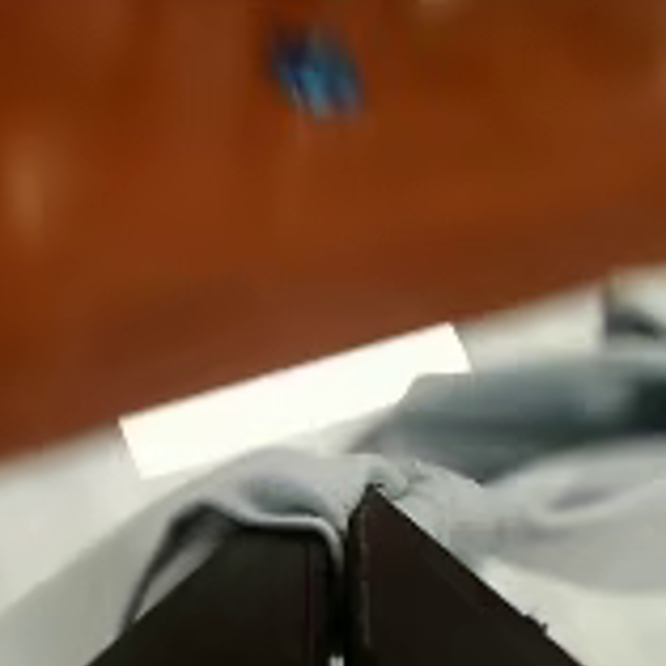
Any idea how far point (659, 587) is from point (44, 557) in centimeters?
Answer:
approx. 48.5 centimeters
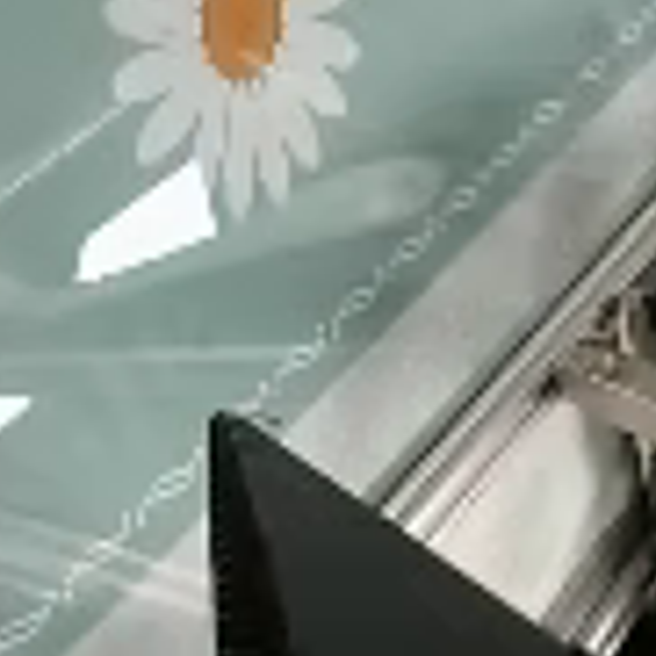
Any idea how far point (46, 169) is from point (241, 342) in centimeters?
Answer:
approx. 10.1 centimeters
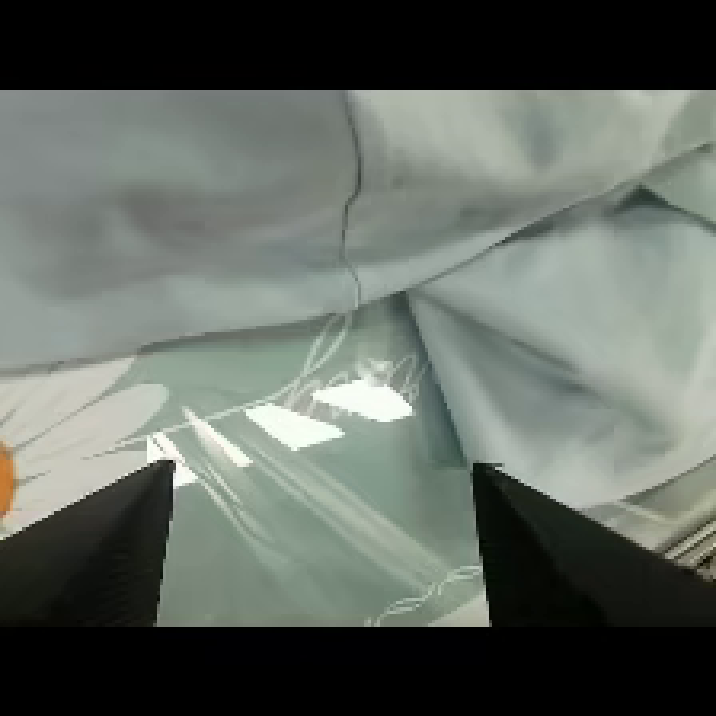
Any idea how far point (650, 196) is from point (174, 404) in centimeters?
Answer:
approx. 22.5 centimeters
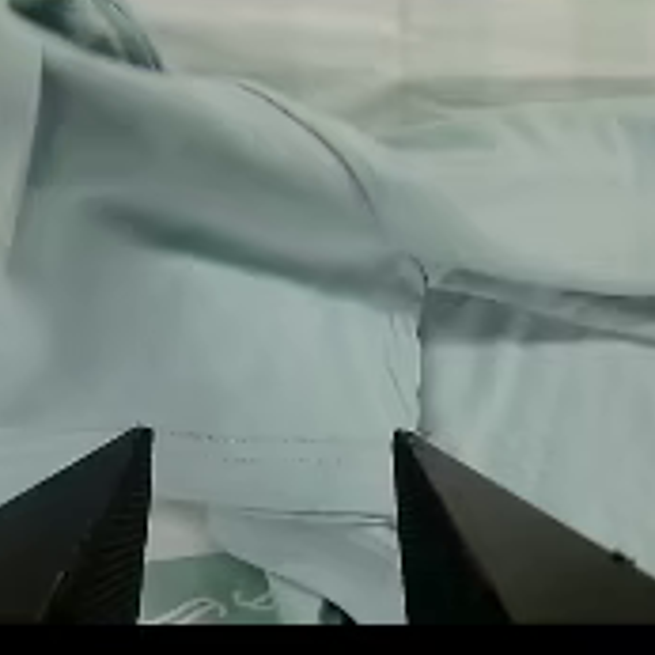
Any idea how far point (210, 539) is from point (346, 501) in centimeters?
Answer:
approx. 5.0 centimeters
